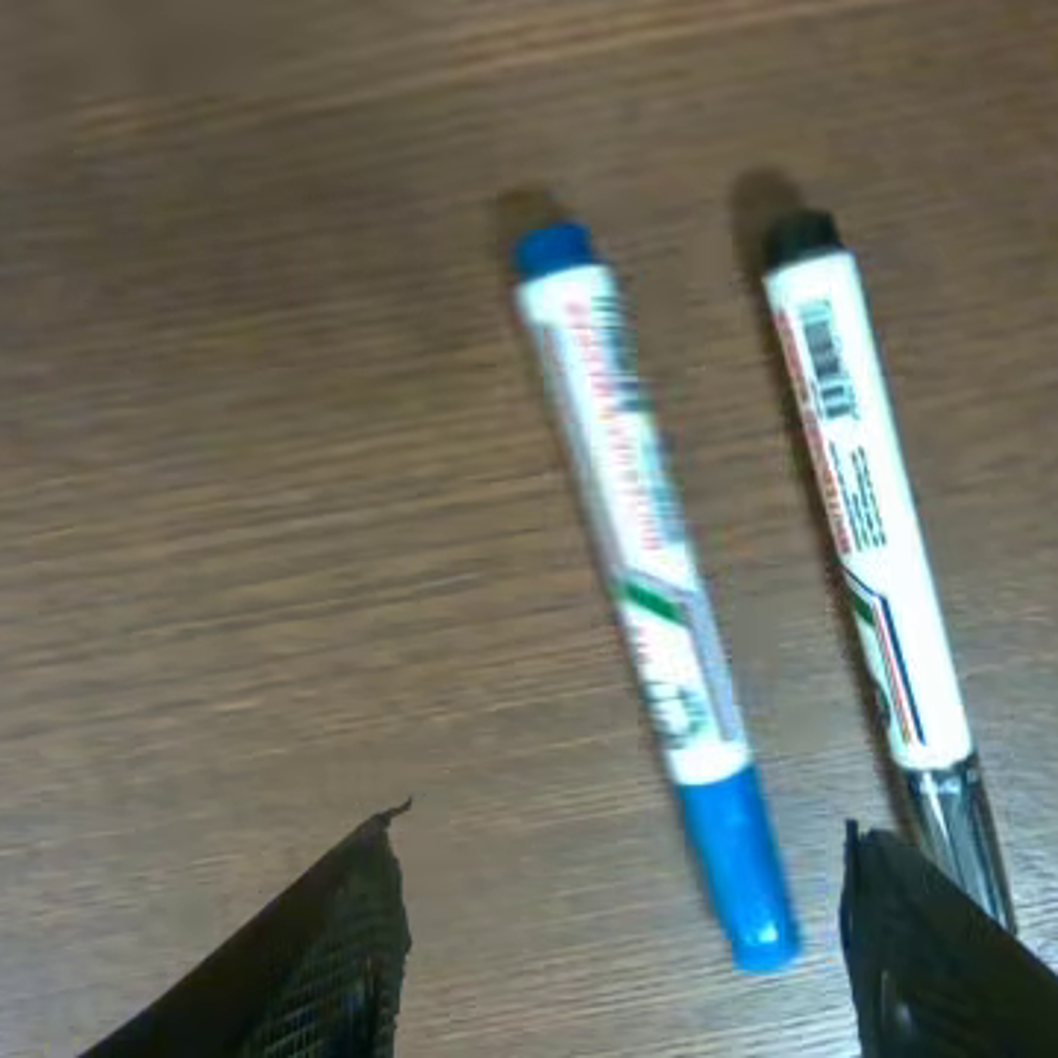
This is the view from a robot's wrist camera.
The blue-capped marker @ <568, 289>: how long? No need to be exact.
close to 15cm

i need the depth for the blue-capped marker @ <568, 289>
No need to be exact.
It's 17cm away.

